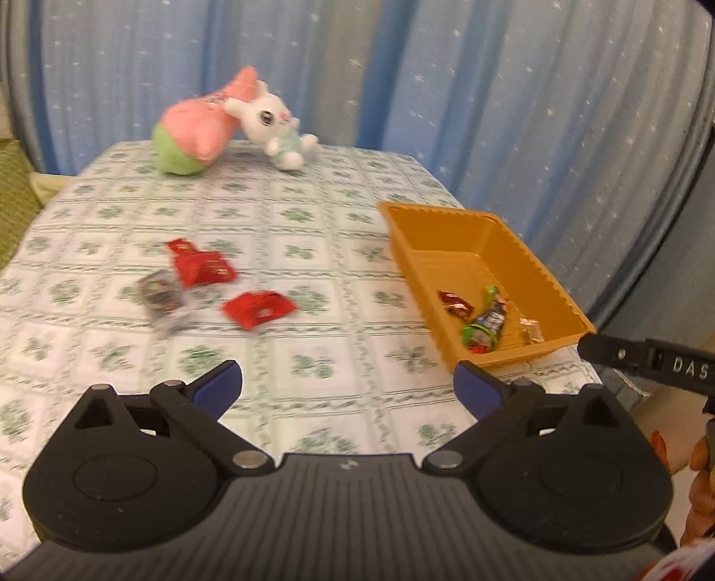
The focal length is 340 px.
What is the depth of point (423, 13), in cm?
61.8
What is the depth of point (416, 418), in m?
0.277
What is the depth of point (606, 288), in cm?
100.8
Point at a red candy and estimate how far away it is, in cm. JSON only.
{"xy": [251, 309], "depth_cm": 31.0}
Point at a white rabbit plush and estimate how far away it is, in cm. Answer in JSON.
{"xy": [269, 124], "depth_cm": 53.7}
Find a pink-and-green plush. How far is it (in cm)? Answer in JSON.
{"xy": [195, 130], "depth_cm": 47.3}
